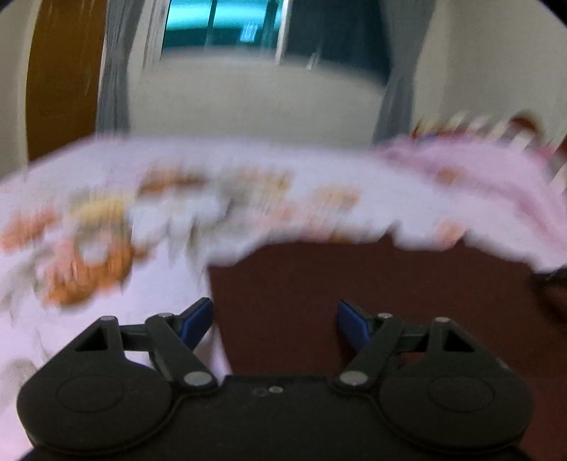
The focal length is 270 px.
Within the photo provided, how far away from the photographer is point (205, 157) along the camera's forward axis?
0.597 meters

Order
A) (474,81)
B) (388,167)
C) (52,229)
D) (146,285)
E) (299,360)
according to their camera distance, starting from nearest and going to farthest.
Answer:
(299,360) → (146,285) → (52,229) → (388,167) → (474,81)

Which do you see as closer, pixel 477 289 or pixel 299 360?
pixel 299 360

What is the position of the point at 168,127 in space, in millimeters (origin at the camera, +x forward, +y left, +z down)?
(1471, 686, -714)

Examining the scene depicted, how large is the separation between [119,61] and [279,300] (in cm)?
175.7

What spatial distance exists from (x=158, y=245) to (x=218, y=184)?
0.207 meters

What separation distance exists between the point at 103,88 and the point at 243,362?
1.770 metres

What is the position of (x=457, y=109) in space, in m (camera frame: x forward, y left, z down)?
(1.332, -1.232, -0.894)

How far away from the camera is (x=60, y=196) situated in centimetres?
32.5

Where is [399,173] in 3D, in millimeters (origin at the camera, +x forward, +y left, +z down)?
(682, -349, -188)

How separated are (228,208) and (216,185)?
0.329 feet

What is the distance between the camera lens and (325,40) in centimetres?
135.0

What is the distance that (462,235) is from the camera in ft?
1.101

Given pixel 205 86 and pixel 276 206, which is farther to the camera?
pixel 205 86

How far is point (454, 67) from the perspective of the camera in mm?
1267

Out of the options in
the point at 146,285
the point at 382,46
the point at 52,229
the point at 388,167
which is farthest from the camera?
the point at 382,46

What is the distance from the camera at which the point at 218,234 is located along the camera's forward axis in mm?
275

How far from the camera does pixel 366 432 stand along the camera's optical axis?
0.135ft

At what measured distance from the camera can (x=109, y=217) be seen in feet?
0.928

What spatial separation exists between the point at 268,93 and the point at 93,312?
1.624 metres

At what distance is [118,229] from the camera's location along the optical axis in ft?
0.853

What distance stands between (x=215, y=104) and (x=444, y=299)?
1.628 metres

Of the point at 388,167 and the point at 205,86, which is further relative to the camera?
the point at 205,86
